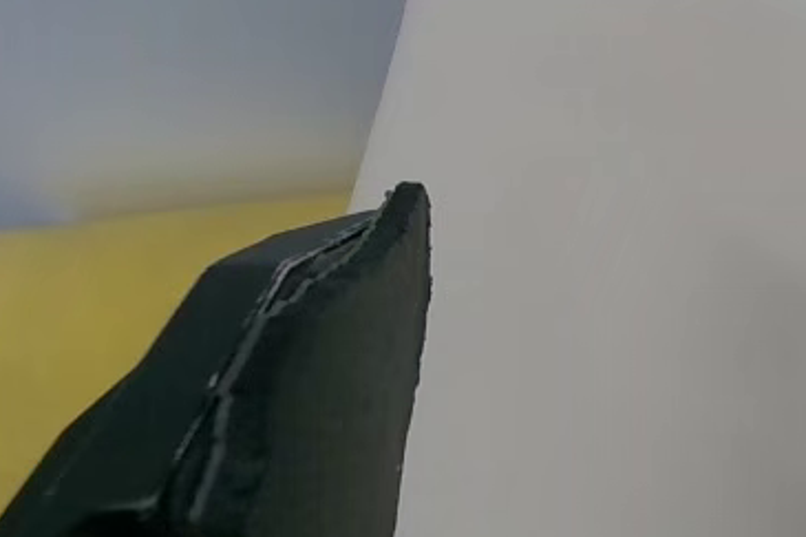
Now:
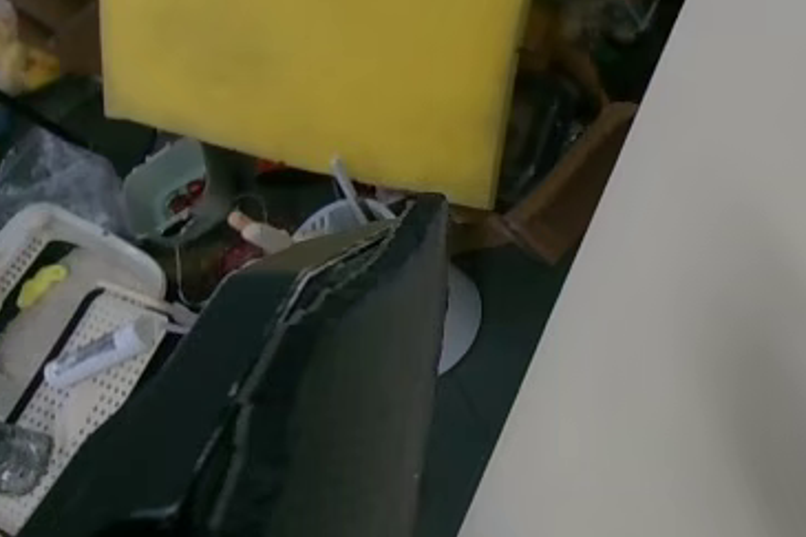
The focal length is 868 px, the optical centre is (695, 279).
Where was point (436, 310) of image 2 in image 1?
on the gripper
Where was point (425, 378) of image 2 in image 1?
on the gripper
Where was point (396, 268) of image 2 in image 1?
on the gripper
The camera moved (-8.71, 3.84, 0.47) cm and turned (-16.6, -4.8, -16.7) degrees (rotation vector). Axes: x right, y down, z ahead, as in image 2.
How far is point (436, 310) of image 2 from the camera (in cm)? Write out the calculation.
Match in image 1: it moves with the camera, so can't triangulate
Depth by eye ≈ 9.3 cm
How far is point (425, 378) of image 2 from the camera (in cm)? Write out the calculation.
Match in image 1: it moves with the camera, so can't triangulate
Depth by eye ≈ 8.8 cm
